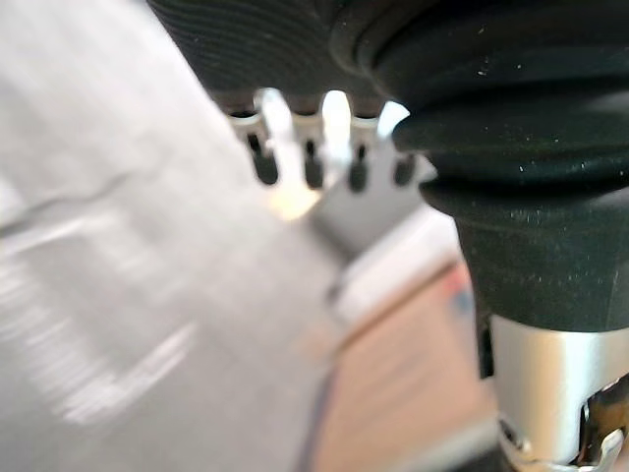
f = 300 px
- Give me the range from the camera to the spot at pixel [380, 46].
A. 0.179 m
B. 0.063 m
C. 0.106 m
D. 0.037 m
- B
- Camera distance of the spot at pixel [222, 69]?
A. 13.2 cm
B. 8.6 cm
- B
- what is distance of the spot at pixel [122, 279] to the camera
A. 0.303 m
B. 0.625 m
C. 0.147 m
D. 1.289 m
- B
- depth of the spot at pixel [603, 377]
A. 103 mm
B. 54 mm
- A
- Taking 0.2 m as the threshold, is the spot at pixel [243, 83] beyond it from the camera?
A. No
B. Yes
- A
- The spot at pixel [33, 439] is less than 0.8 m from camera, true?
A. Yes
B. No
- A
